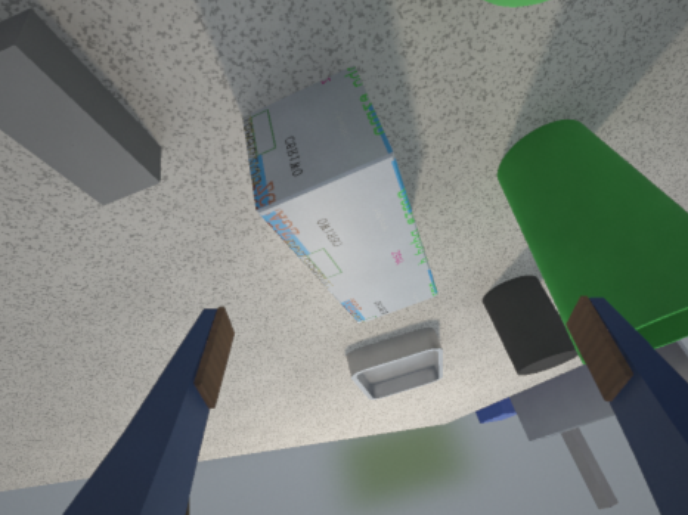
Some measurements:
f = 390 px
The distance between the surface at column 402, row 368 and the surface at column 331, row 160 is 375 mm.
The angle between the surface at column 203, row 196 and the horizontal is 0°.
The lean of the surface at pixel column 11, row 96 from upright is 90°.
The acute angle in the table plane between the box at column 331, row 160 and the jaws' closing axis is 74°.
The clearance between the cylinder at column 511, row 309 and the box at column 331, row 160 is 143 mm.
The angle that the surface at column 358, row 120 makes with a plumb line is 0°.
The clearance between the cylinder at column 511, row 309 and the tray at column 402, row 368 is 53 mm.
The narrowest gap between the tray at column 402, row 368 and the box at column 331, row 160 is 168 mm.
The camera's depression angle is 32°.
